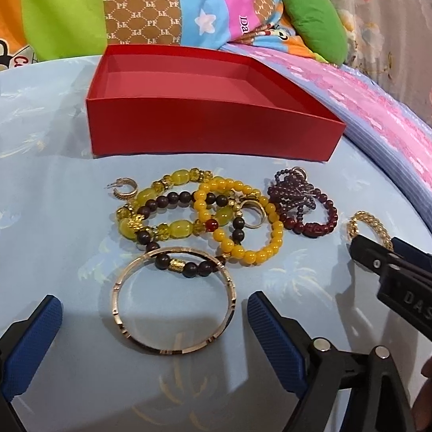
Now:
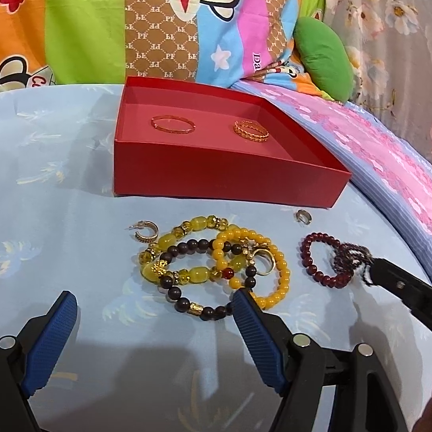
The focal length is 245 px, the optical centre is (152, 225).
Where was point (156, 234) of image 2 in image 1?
[136, 190]
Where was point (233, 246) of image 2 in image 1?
[218, 198]
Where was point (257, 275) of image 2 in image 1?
[245, 228]
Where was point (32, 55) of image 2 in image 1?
[12, 37]
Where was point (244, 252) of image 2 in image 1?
[230, 203]
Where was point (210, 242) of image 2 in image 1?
[192, 194]
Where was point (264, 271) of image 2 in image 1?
[254, 223]
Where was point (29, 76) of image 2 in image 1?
[11, 58]
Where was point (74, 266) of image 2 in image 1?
[51, 229]
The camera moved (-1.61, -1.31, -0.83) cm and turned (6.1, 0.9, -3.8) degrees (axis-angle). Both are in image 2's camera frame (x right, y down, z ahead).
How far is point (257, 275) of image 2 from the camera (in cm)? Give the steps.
Match in image 1: (245, 228)
Lens distortion: too large to triangulate
Depth by eye ≈ 15.9 cm
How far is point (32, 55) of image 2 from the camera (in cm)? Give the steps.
Match in image 1: (12, 37)
Lens distortion: too large to triangulate
Depth by eye ≈ 31.4 cm
